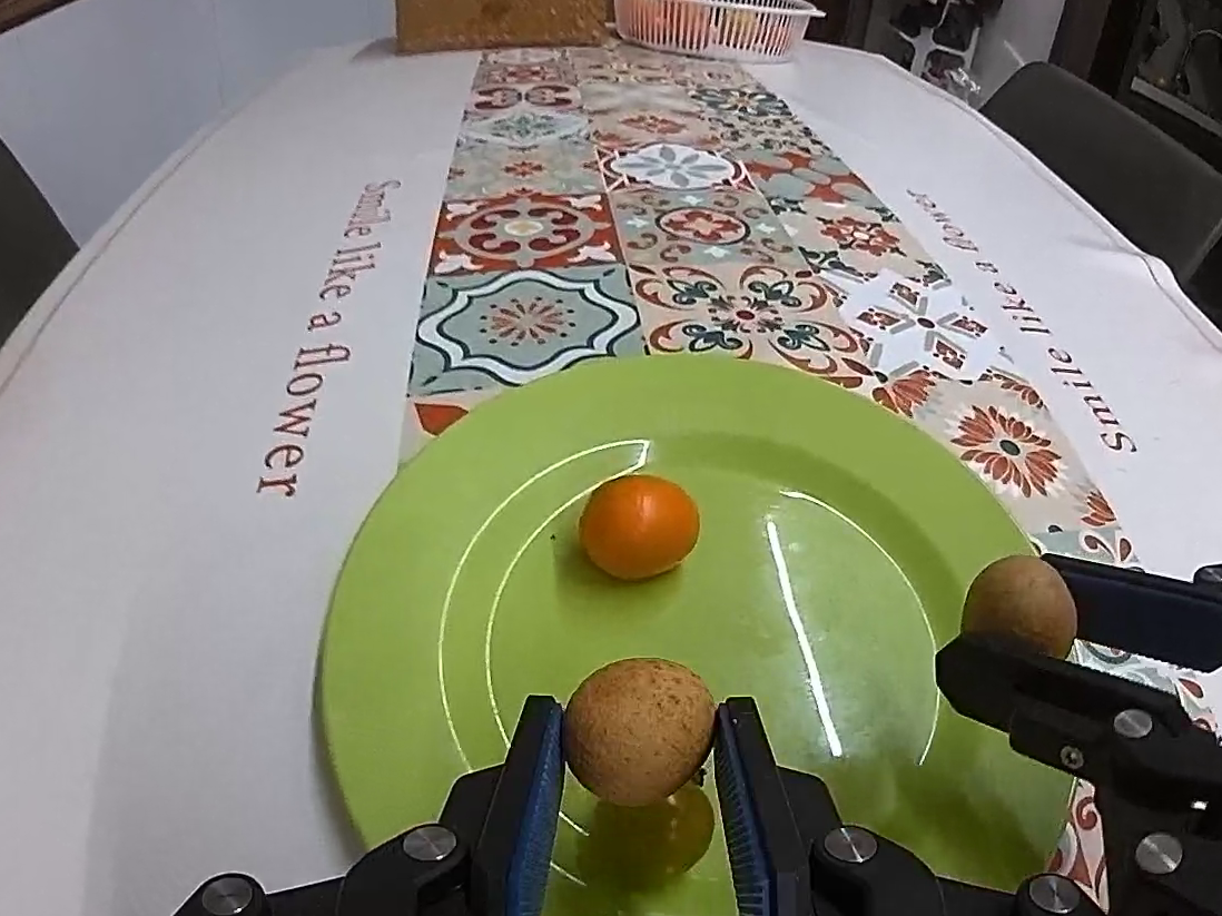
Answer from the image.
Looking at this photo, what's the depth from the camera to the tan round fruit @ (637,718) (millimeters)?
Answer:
It's about 110 millimeters away.
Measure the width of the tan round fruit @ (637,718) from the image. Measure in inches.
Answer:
1.0 inches wide.
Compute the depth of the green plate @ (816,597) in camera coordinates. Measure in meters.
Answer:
It's about 0.206 meters away.
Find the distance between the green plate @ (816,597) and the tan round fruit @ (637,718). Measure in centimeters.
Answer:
Approximately 11.1 centimeters.
